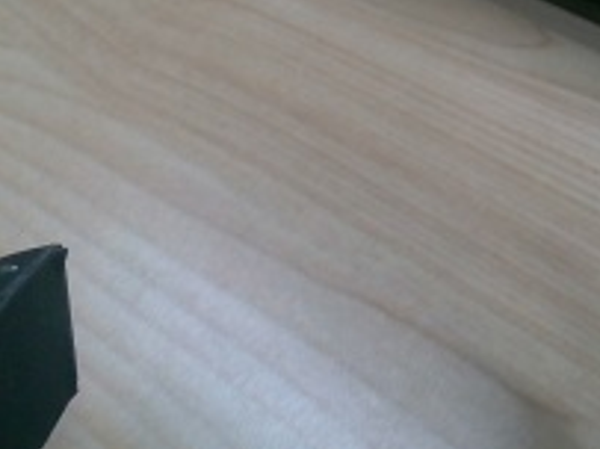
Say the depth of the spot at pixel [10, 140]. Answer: 0.147 m
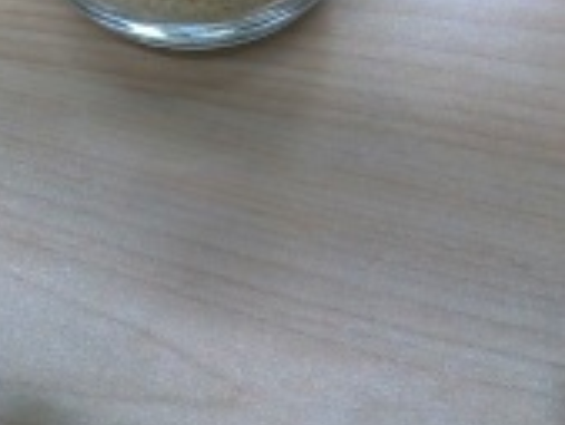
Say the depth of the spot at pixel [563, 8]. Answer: 0.143 m
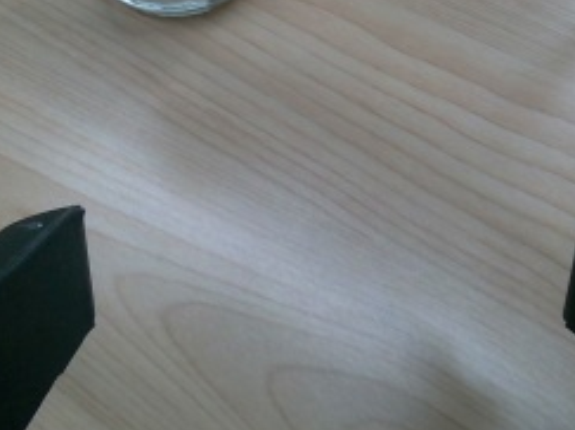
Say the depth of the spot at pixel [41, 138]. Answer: 0.148 m
